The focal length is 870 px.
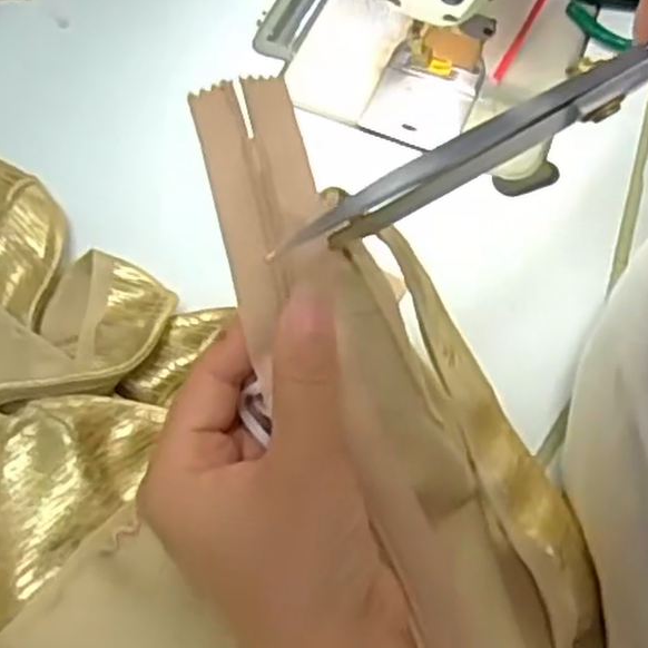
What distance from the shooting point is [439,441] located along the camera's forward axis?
33.5cm

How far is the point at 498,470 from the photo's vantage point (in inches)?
15.81

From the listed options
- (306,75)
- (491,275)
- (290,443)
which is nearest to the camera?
(290,443)

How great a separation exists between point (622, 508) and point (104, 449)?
0.757 feet

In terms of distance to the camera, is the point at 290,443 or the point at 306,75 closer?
the point at 290,443

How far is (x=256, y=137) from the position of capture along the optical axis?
27.2cm

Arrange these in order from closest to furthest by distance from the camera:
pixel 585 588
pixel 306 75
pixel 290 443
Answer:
pixel 290 443
pixel 585 588
pixel 306 75

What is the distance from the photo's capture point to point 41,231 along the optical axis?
1.587 feet

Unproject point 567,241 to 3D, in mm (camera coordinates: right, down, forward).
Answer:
(143, -50, 505)

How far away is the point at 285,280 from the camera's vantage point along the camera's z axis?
278 mm

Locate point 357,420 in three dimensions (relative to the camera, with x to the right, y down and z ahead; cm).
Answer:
(1.1, 3.0, 28.2)

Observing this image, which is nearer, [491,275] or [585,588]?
[585,588]

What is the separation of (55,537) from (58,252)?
16.3 centimetres

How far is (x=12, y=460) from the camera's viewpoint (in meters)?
0.40

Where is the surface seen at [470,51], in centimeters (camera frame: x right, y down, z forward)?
(9.8, -18.3, 56.6)

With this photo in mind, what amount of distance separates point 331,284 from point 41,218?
25.7 cm

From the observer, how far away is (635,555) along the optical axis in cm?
35.9

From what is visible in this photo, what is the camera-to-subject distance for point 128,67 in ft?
1.88

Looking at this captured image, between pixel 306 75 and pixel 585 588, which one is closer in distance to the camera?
pixel 585 588

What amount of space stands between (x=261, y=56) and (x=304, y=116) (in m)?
0.06

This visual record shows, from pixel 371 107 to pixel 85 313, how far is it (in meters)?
0.23

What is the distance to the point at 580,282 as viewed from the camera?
503 mm

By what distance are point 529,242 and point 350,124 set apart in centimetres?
14.0
